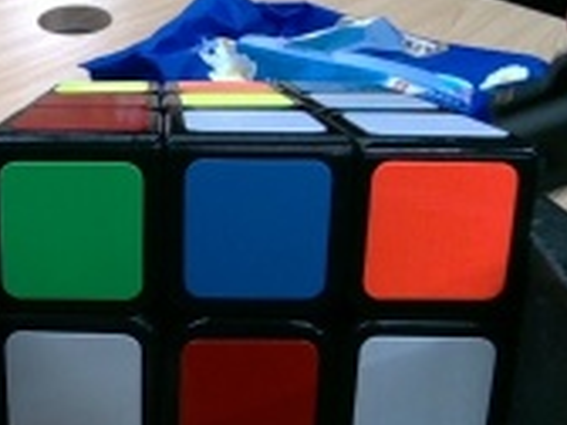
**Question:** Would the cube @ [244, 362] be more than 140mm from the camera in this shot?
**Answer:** no

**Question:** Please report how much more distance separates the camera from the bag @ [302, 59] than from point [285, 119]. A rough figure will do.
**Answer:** ~257mm

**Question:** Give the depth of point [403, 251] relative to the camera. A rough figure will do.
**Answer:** ~79mm

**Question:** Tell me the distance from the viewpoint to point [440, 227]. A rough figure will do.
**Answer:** ~79mm

